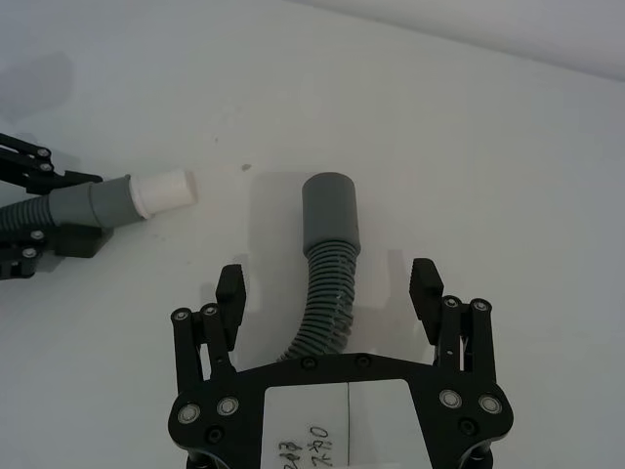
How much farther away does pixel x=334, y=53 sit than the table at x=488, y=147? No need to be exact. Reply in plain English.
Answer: by 4 cm
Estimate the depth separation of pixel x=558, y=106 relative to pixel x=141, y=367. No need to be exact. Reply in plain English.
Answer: By about 7 cm.
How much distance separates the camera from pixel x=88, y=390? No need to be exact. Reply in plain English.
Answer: About 17 cm.
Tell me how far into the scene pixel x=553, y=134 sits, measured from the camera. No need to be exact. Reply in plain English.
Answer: It's about 24 cm away.
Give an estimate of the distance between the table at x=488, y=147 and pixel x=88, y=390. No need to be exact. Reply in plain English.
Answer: Roughly 25 cm in a straight line.
